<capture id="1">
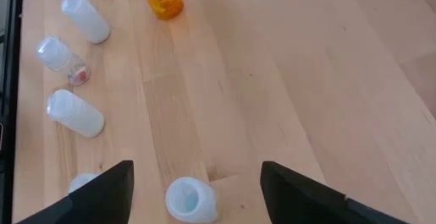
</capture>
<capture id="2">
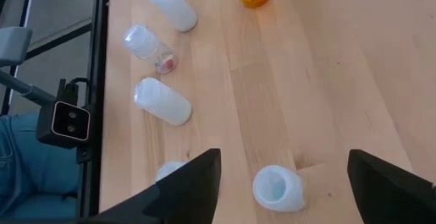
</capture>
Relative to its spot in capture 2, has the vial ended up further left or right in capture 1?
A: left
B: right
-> A
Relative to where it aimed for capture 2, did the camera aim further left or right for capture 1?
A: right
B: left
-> A
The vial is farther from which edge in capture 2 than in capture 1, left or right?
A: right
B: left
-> B
